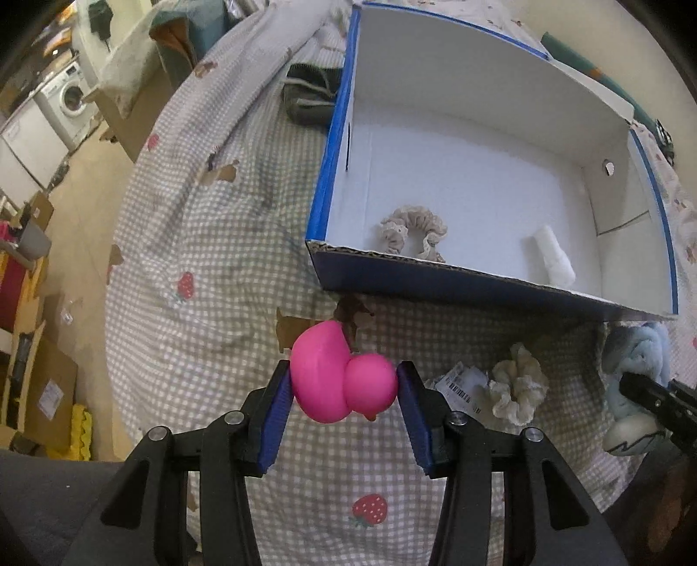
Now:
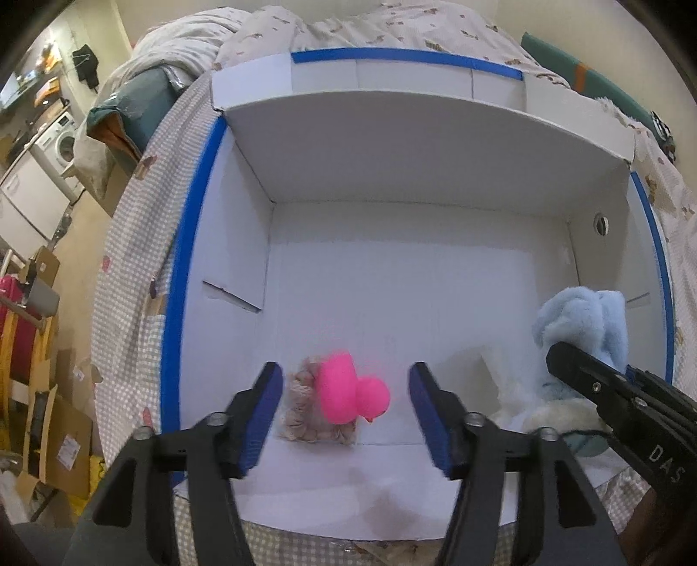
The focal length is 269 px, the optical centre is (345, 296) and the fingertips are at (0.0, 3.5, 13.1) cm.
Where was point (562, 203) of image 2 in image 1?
[579, 148]
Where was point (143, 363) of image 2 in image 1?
[191, 227]
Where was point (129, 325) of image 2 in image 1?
[176, 193]
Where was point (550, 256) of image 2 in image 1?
[571, 185]
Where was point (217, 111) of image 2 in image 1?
[354, 8]
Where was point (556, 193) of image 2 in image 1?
[575, 138]
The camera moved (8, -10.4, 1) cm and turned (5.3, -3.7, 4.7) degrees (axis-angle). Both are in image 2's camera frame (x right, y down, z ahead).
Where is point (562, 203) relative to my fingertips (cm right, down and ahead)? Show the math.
In image 1: (579, 148)
Lens distortion: too large to triangulate
Depth ≈ 18.9 cm
Right of the camera ≈ 21.5 cm
Down from the camera ≈ -9.2 cm
Offset = (right, down, depth) - fingertips = (21.5, -9.2, 18.9) - (0.0, 3.5, 13.1) = (21.5, -12.7, 5.8) cm
Is that point where the fingertips would close? no
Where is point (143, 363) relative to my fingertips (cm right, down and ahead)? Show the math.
In image 1: (191, 227)
Lens distortion: too large to triangulate
Depth ≈ 22.0 cm
Right of the camera ≈ -21.4 cm
Down from the camera ≈ 7.2 cm
Offset = (right, down, depth) - fingertips = (-21.4, 7.2, 22.0) - (0.0, 3.5, 13.1) = (-21.4, 3.7, 8.9) cm
Is that point where the fingertips would close? no
